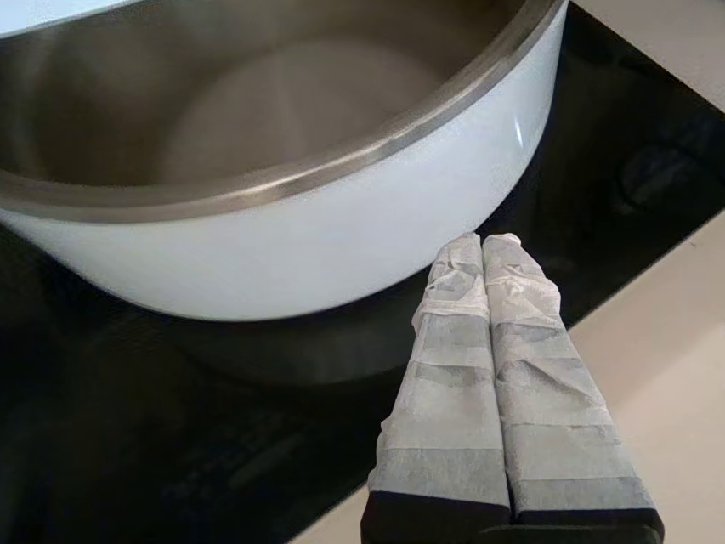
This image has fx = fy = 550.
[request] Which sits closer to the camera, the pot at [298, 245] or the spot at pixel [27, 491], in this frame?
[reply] The pot at [298, 245].
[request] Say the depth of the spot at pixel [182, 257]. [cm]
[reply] 21.7 centimeters.
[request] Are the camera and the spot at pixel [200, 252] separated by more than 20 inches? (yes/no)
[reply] No.
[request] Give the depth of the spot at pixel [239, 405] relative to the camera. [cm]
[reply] 28.2 centimeters.
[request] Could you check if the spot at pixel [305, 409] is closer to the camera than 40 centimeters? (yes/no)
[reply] Yes.
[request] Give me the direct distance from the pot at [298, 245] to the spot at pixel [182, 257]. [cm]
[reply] 4.3 centimeters.
